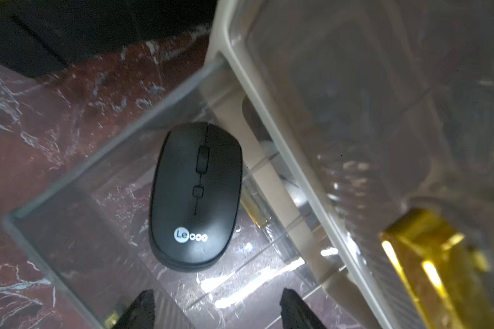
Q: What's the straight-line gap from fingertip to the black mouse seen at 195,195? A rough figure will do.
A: Approx. 58 mm.
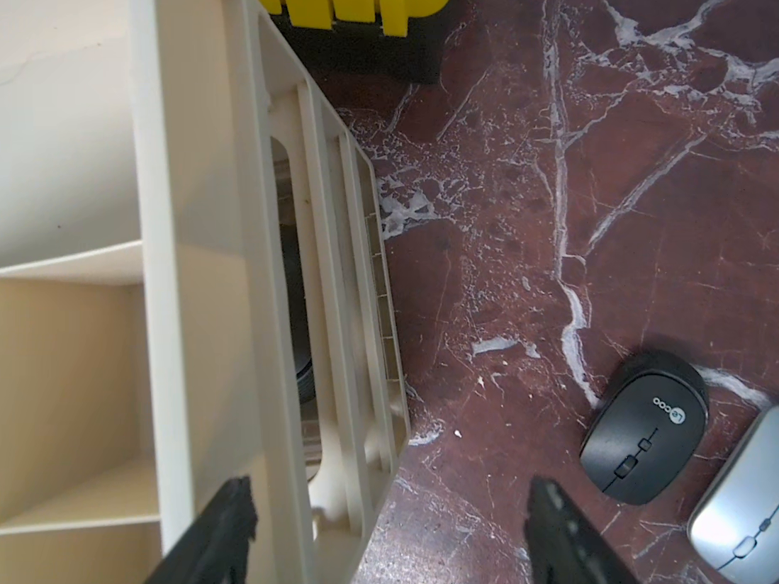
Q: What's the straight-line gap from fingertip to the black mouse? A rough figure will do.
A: Approx. 290 mm.
